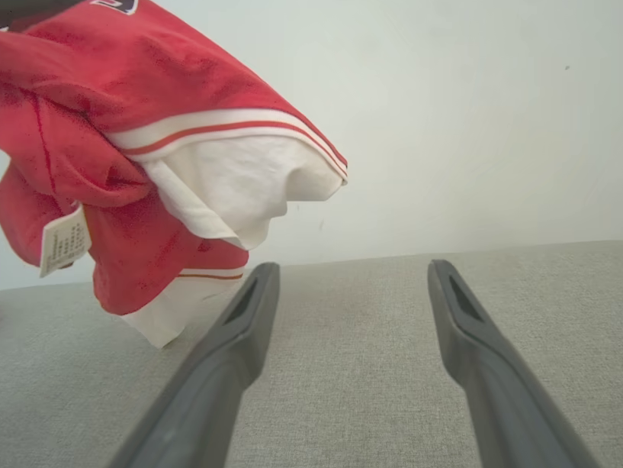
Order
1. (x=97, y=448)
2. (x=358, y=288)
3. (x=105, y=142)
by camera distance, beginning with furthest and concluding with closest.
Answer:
(x=358, y=288) > (x=97, y=448) > (x=105, y=142)

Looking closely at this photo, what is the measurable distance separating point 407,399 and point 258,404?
110 millimetres

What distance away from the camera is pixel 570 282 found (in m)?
0.343

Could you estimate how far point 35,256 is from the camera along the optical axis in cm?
18.5

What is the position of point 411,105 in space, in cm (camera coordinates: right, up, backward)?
(14.7, 18.8, -54.6)

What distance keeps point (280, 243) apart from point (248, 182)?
1.471ft

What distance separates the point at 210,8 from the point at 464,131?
401mm

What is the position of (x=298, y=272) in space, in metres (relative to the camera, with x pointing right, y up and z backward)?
(-0.016, -0.049, -0.481)

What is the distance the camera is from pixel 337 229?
2.102 feet

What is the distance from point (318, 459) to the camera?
22.3 centimetres

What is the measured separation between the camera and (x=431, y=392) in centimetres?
25.0

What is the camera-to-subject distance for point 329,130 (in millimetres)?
585

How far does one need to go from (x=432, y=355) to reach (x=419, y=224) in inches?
13.88

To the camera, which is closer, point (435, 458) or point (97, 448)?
point (435, 458)

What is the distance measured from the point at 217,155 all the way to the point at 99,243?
0.076 meters

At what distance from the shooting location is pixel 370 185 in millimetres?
602

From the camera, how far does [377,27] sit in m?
0.523

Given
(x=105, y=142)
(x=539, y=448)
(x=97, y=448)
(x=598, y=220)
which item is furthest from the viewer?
(x=598, y=220)

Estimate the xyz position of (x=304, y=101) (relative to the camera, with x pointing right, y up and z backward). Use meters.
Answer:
(-0.008, 0.196, -0.580)

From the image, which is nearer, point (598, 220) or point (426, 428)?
point (426, 428)

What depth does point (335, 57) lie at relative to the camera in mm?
548

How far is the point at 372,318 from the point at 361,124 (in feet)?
1.101

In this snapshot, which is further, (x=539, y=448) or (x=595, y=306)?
(x=595, y=306)
